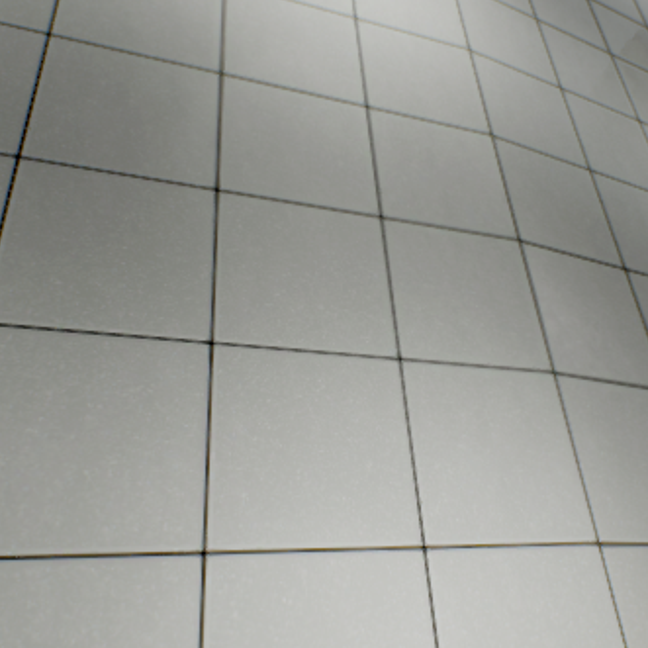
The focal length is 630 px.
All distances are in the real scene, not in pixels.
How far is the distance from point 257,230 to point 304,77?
2.37ft

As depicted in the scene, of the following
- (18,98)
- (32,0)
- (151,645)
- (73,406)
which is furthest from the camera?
(32,0)

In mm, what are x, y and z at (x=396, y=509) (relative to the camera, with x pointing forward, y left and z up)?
(1479, -178, -446)

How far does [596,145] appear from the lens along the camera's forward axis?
265 centimetres

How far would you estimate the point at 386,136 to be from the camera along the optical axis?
2.17 meters

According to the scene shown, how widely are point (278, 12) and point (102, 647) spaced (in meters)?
2.11

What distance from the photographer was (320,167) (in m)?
2.00

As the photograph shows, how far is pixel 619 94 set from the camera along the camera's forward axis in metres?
3.01

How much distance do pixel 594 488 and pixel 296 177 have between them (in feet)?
4.12

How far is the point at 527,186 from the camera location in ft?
7.46

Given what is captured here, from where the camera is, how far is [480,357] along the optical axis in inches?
70.4

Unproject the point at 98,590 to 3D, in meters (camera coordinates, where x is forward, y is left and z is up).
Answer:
(1.23, 0.43, -0.51)

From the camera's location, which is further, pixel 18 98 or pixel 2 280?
pixel 18 98

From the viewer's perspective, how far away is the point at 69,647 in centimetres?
117

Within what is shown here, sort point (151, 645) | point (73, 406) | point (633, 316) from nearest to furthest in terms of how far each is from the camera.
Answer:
point (151, 645), point (73, 406), point (633, 316)

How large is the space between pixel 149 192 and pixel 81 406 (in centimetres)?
64

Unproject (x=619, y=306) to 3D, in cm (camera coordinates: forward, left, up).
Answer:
(214, -105, 6)

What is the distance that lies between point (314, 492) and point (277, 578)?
0.21m

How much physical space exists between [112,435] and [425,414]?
767 mm

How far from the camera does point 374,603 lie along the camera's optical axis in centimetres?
135

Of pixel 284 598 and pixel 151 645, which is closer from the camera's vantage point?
pixel 151 645

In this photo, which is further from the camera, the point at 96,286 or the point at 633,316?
the point at 633,316

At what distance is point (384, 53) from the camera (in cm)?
241
